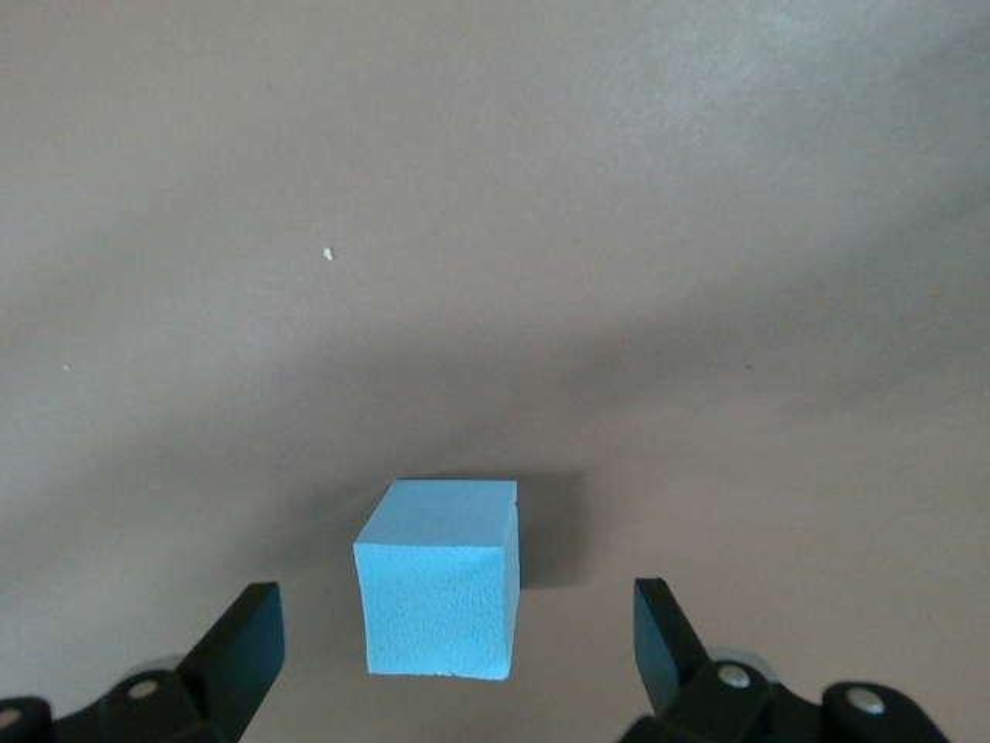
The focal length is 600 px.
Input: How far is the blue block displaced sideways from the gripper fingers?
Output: Left: 0.4 in.
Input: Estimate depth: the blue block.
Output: ~8.7 in.
